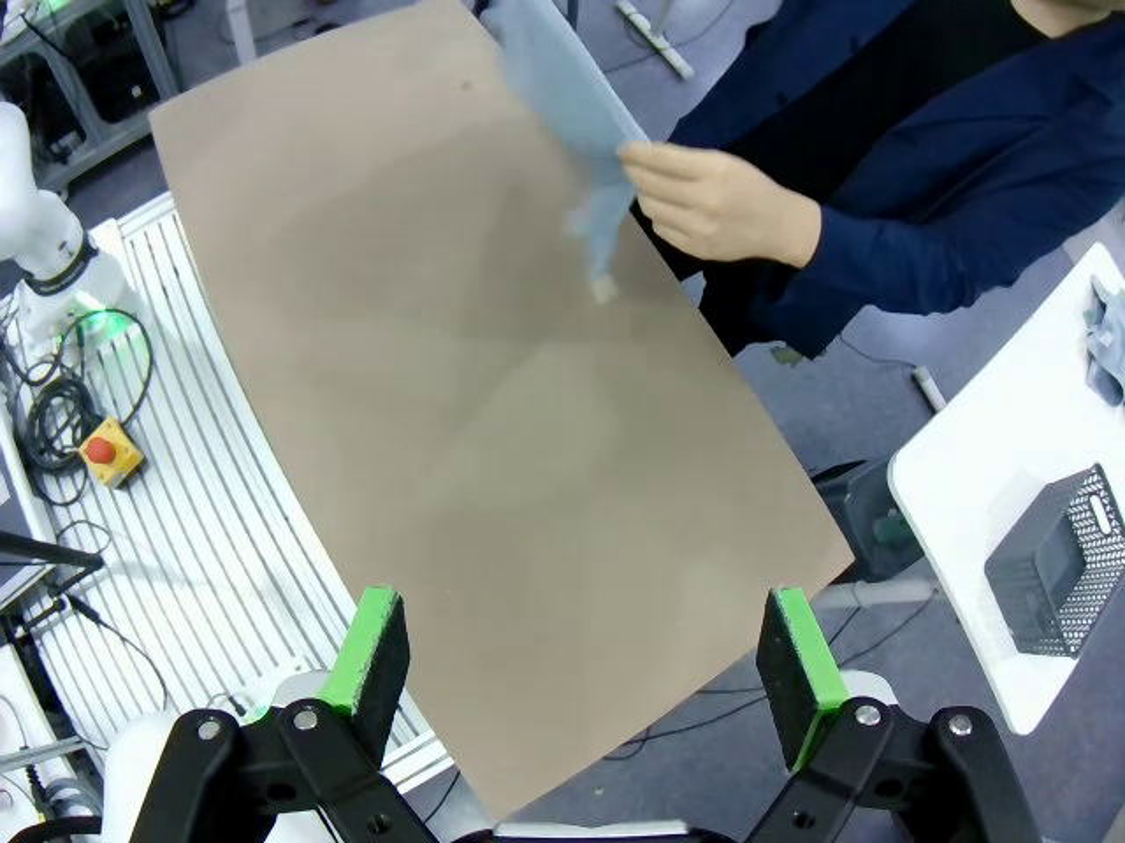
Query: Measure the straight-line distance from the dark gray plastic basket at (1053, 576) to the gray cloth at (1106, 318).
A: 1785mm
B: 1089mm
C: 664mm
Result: C
